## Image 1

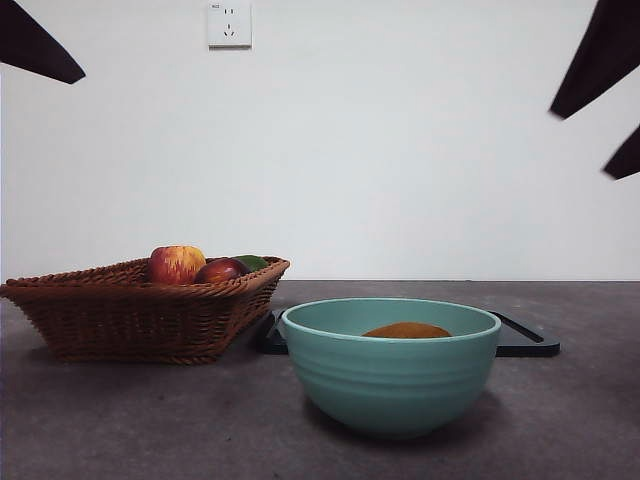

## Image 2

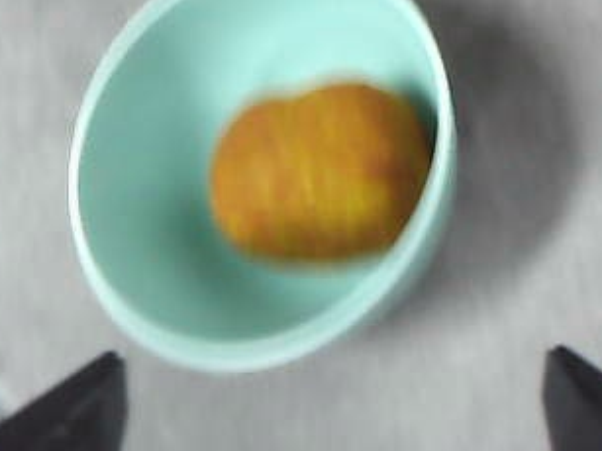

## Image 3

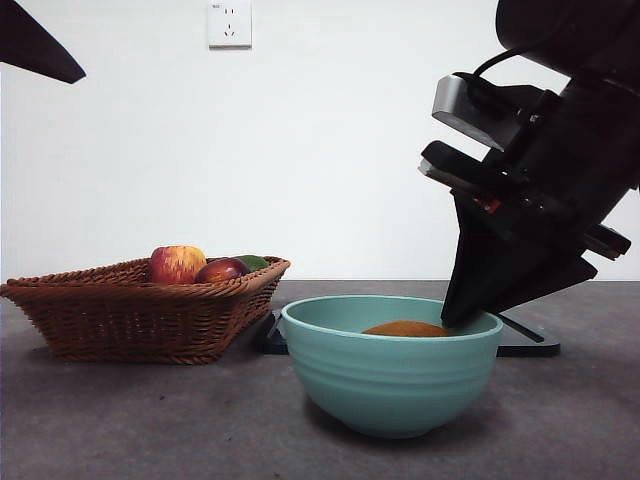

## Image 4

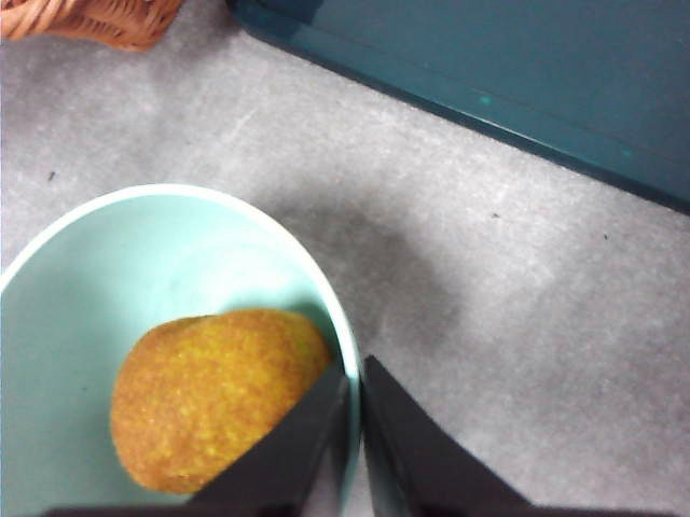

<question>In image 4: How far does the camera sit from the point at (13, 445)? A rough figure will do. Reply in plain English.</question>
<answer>The point at (13, 445) has a depth from the camera of 142 mm.</answer>
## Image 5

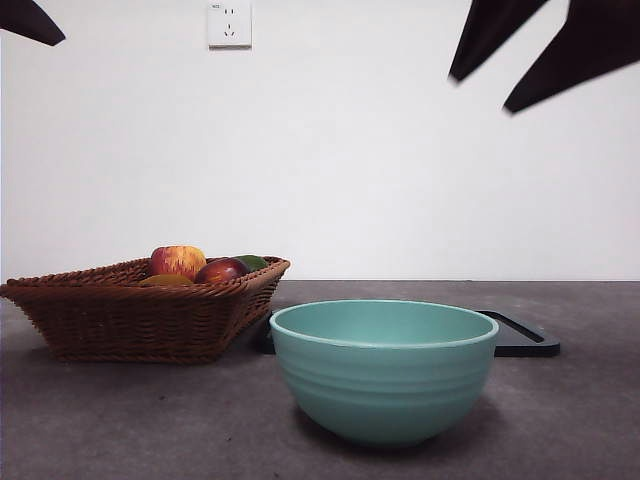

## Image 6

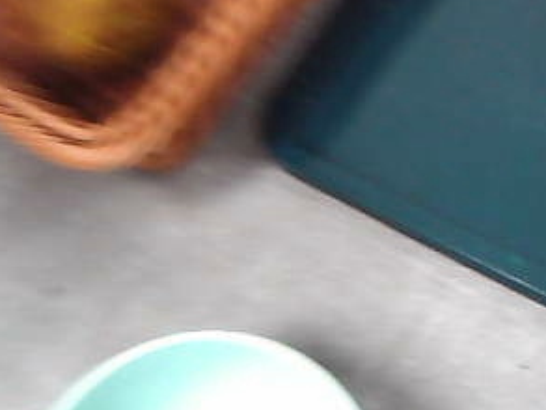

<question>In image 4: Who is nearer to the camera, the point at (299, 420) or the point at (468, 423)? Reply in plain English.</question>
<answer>Between the point at (299, 420) and the point at (468, 423), the one closer to the camera is the point at (299, 420).</answer>
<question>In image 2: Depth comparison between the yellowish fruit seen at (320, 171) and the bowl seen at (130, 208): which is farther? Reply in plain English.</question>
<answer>Of the yellowish fruit seen at (320, 171) and the bowl seen at (130, 208), the one sitting further away is the bowl.</answer>
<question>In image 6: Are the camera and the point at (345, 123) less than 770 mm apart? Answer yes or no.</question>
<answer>Yes</answer>
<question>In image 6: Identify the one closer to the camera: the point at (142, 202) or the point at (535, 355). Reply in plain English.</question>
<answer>Comparing the point at (142, 202) and the point at (535, 355), the smaller distance from the camera belongs to the point at (535, 355).</answer>
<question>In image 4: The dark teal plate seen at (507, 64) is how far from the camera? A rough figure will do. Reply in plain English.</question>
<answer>The depth of the dark teal plate seen at (507, 64) is 173 mm.</answer>
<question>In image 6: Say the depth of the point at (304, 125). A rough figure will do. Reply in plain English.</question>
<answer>Looking through the camera, the point at (304, 125) is about 368 mm away.</answer>
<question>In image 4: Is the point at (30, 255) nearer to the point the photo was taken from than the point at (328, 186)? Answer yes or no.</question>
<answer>Yes</answer>
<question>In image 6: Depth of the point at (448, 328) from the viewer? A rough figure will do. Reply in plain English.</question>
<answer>The point at (448, 328) sits 313 mm from the camera.</answer>
